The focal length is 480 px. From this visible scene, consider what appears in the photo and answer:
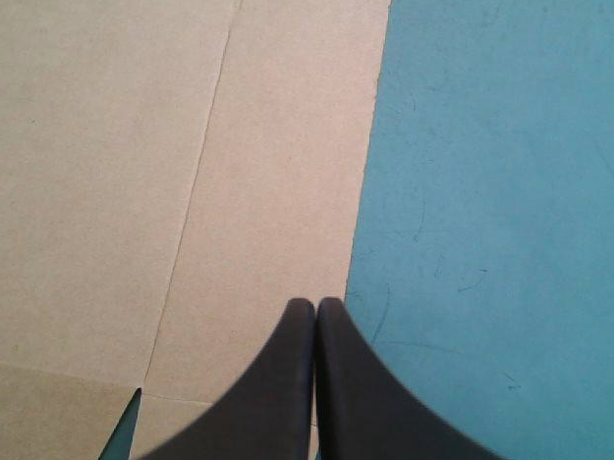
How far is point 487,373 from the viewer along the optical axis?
27.6cm

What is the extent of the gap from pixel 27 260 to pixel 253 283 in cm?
12.6

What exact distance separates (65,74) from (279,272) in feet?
0.587

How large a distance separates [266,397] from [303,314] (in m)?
0.032

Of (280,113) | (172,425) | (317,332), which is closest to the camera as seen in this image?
(317,332)

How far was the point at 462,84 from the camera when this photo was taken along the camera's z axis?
12.00 inches

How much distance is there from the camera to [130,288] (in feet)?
0.901

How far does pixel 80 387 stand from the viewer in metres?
0.265

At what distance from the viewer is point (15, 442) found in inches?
10.20

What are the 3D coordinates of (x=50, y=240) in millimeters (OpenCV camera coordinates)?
(-145, 6, 277)

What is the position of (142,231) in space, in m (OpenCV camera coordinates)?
(-0.094, 0.001, 0.280)

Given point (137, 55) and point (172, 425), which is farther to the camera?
point (137, 55)

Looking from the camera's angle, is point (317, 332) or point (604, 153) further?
point (604, 153)

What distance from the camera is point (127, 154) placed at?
288 mm

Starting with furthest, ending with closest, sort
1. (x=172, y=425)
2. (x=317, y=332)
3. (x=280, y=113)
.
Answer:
1. (x=280, y=113)
2. (x=172, y=425)
3. (x=317, y=332)

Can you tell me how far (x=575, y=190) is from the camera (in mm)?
296

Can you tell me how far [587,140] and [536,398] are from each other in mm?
158

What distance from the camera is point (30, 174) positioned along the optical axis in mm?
283

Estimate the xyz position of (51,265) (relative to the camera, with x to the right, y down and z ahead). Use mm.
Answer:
(-143, 20, 275)

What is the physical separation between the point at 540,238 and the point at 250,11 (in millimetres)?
229

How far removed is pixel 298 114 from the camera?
0.297 m

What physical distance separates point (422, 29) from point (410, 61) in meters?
0.024

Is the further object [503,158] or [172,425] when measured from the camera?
[503,158]
